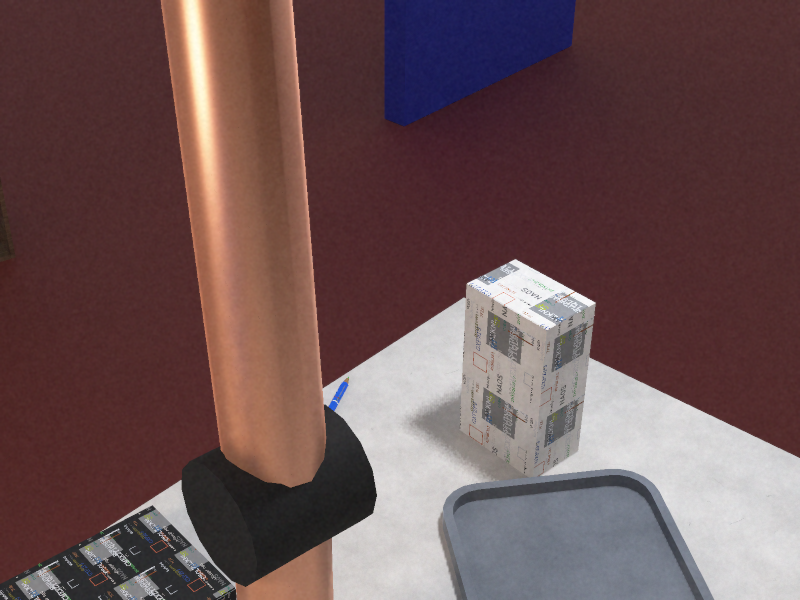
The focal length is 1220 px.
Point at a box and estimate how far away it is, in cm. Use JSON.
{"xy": [525, 366], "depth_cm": 100.5}
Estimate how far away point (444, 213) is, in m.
2.958
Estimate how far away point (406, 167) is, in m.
3.157
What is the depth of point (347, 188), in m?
3.059
